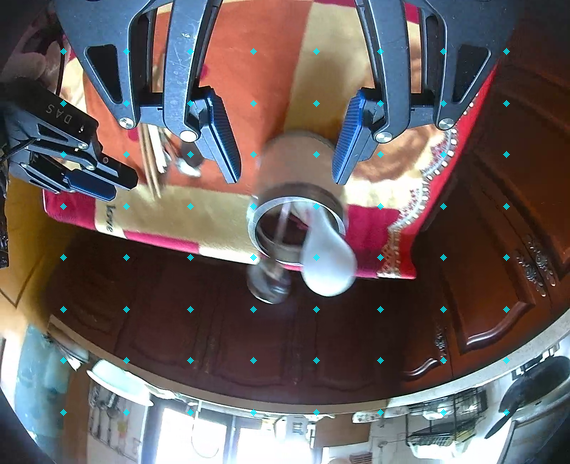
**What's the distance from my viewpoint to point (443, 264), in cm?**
65.7 cm.

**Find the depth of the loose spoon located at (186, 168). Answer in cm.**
28.8 cm.

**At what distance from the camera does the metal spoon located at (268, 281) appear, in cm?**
19.2 cm.

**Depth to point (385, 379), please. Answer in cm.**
75.6 cm.

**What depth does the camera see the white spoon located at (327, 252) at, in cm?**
18.9 cm.

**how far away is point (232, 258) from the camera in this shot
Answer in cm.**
33.3 cm.

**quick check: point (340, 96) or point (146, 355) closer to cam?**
Point (340, 96).

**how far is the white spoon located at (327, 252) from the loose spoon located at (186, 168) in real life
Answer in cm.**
23.4 cm.

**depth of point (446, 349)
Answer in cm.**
51.4 cm.

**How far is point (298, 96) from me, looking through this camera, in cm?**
21.6 cm.

